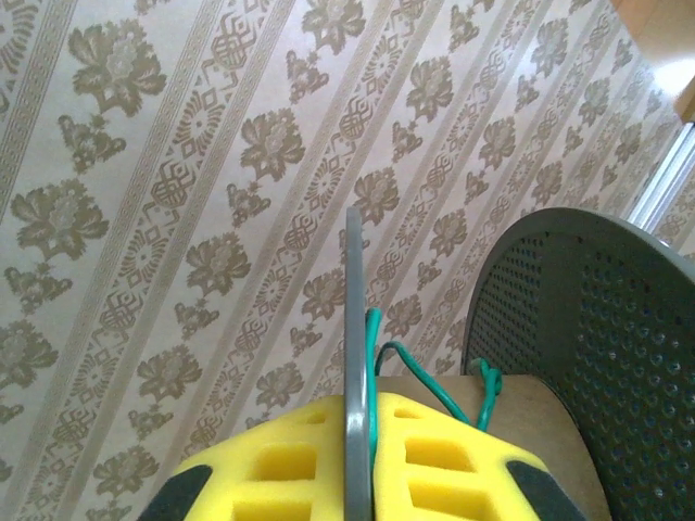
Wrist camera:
(1) From where this photo was taken, how far away is pixel (81, 276) (cm)? Tell me briefly.
Solution: The depth of pixel (81, 276) is 37.6 centimetres.
(2) Depth of pixel (399, 369) from the viewer (cm)? Tell me briefly.
Solution: The camera sees pixel (399, 369) at a depth of 64.7 centimetres.
(3) What's the z-distance of pixel (389, 432) from the camera (cm)? Tell me briefly.
Solution: From where the picture was taken, pixel (389, 432) is about 7.4 centimetres away.
